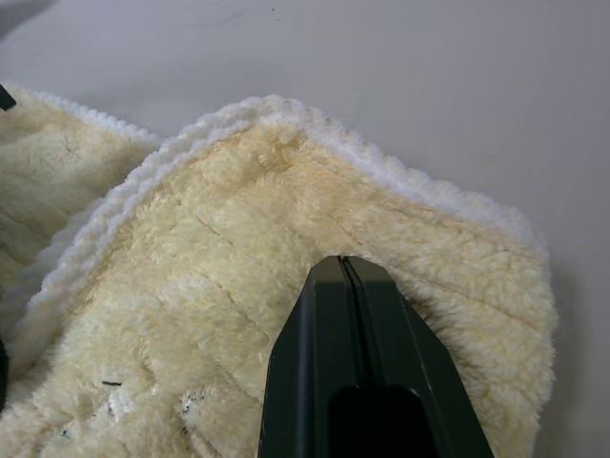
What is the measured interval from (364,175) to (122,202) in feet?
0.226

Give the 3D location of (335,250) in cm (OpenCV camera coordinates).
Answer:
(0.9, 0.5, 9.5)

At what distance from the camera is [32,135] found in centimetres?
15.6

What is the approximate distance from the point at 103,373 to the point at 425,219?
0.285ft

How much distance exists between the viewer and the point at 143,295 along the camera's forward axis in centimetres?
9.5

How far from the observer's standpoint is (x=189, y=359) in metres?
0.086

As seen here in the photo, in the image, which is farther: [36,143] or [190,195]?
[36,143]

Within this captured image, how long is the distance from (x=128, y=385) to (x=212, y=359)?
0.020m

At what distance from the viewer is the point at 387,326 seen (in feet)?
0.216

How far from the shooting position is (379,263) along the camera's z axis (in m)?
0.092

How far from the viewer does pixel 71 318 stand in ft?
0.318

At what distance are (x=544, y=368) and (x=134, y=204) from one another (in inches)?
4.20

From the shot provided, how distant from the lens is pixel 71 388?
0.088 metres

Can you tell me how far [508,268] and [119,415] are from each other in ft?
0.304

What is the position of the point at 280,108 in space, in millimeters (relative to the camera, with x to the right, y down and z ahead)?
(-6, -37, 114)

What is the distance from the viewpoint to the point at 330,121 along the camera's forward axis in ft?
0.368

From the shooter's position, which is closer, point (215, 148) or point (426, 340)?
point (426, 340)

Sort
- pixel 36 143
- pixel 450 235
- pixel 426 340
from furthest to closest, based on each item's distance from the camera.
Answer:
pixel 36 143 → pixel 450 235 → pixel 426 340

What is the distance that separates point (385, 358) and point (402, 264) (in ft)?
0.110

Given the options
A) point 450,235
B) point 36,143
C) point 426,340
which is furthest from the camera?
point 36,143

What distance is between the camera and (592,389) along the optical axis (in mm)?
84

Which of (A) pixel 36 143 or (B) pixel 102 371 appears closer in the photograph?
(B) pixel 102 371

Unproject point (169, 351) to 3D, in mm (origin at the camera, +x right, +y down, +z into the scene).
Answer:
(-31, 28, 88)
